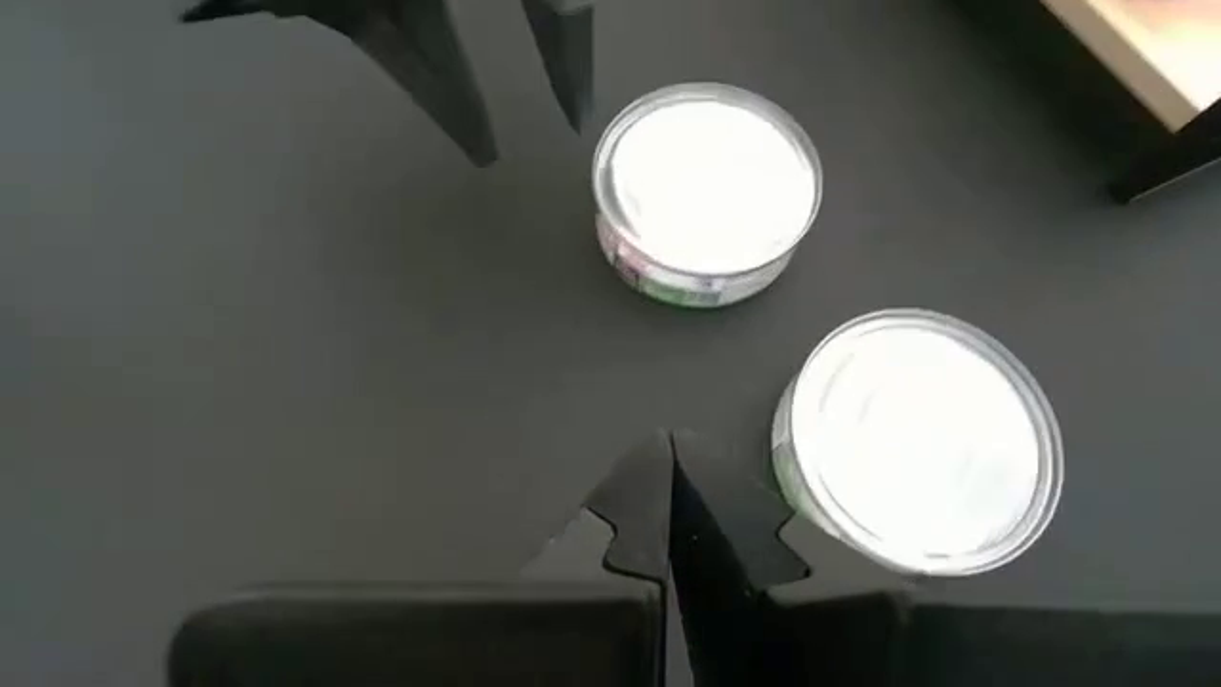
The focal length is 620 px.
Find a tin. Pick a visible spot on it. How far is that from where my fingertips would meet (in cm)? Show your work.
Where the fingertips would meet: at (675, 453), depth: about 10.9 cm
Tin: at (706, 159), depth: about 23.9 cm
Ahead = object depth - fingertip depth = 23.9 - 10.9 = 13.0 cm
Right of the fingertips: about 2.5 cm
Down from the fingertips: about -9.1 cm
Total distance = sqrt(ahead^2 + right^2 + down^2) = sqrt(13.0^2 + 2.5^2 + (-9.1)^2) = 16.1 cm
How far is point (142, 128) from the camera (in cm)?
28.0
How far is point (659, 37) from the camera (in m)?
0.305
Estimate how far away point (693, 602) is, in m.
0.085
